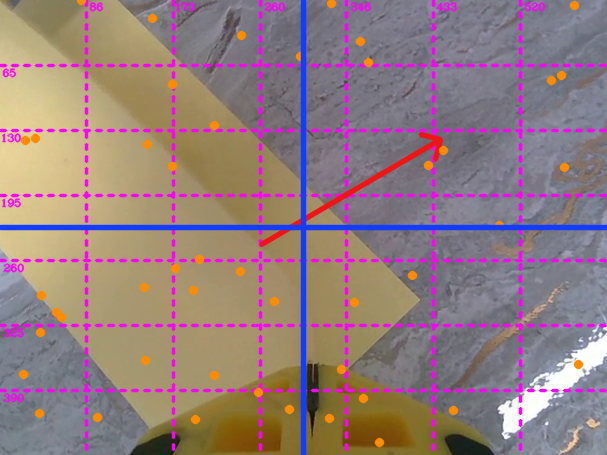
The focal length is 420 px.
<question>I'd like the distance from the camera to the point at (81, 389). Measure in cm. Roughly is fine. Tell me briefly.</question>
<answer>Looks like 15 cm.</answer>
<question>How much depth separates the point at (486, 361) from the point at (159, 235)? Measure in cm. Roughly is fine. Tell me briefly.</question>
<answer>3 cm, approximately.</answer>
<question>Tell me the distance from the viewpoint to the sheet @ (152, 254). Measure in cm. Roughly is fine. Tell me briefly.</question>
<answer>The depth is 15 cm.</answer>
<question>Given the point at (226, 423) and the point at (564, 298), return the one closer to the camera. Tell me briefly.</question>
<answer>The point at (226, 423) sits closer.</answer>
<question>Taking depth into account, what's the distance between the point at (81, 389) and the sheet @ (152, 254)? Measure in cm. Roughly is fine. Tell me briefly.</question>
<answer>Estimated: 6 cm.</answer>
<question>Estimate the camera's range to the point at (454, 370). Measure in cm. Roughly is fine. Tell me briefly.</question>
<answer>That's 12 cm.</answer>
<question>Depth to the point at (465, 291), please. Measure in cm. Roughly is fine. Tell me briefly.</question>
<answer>About 12 cm from the camera.</answer>
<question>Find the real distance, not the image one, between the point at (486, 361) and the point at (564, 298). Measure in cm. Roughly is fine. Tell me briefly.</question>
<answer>Close to 3 cm.</answer>
